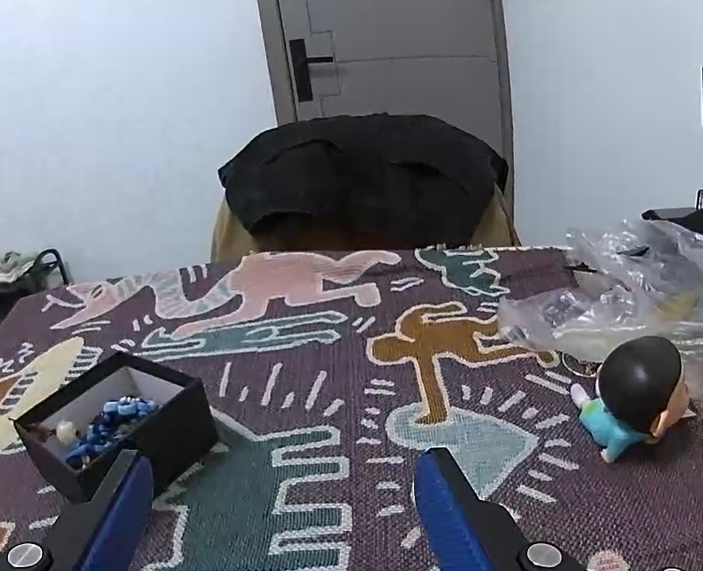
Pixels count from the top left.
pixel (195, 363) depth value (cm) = 45.4
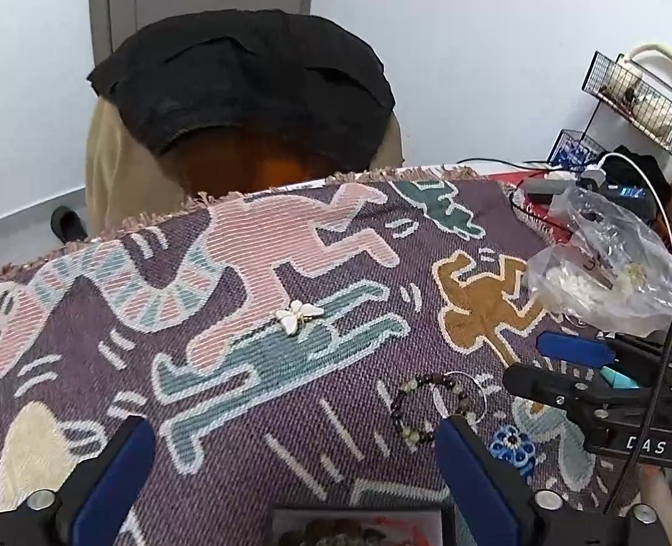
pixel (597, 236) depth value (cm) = 40.4
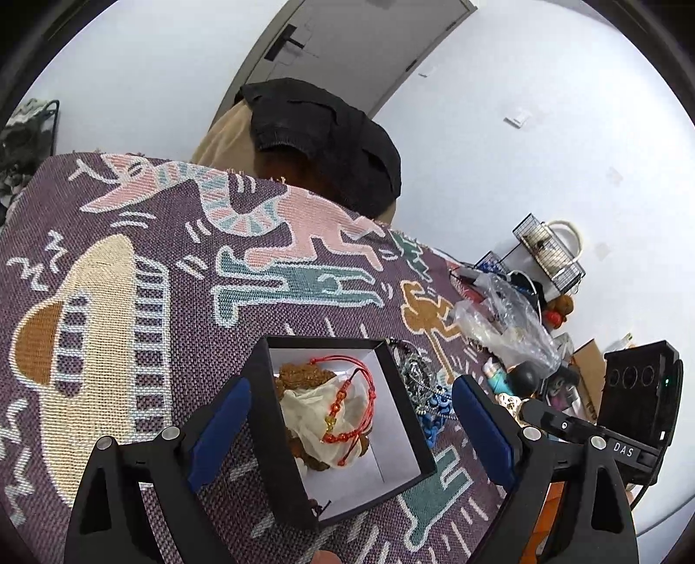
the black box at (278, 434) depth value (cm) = 12.1
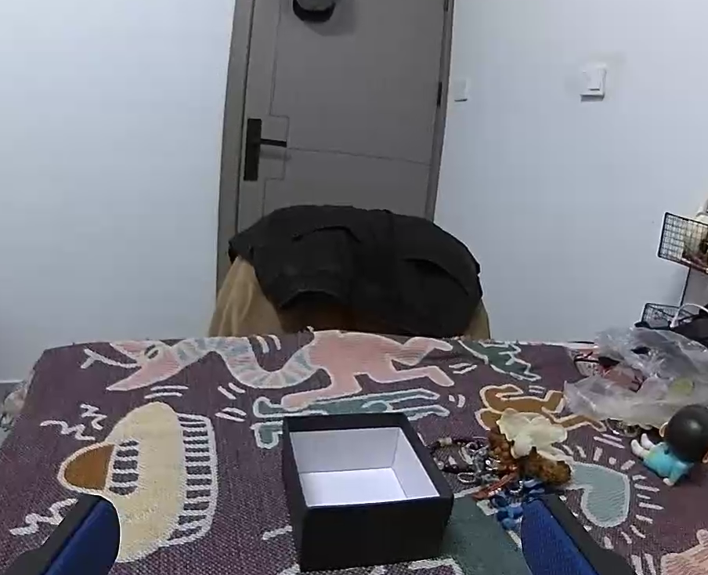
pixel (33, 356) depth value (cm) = 161.7
